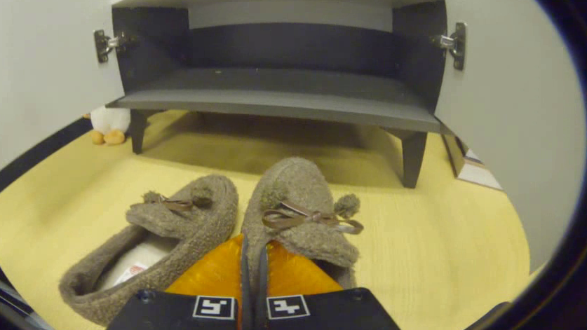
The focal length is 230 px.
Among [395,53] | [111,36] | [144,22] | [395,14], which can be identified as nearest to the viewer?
[111,36]

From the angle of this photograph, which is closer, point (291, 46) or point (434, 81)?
point (434, 81)

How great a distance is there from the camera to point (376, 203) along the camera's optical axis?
278 millimetres

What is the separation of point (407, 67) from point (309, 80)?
187mm

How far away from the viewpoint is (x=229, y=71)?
1.272 feet

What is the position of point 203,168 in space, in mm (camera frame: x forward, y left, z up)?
(317, 135, -7)

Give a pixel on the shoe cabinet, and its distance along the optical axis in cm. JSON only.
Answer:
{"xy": [284, 93], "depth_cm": 26.7}

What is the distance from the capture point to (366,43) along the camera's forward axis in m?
0.400

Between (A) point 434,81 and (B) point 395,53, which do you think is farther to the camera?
(B) point 395,53

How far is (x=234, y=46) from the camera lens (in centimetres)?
43.9

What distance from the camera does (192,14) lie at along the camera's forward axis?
15.14 inches

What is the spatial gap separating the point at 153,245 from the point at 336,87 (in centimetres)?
31.3

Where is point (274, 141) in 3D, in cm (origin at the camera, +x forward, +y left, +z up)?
(39.5, 3.3, 4.6)

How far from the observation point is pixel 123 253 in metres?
0.141

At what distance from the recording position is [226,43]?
43.3cm

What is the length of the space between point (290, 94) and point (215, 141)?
19.1 cm

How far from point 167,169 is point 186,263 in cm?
22.0

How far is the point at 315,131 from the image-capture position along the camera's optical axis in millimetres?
435
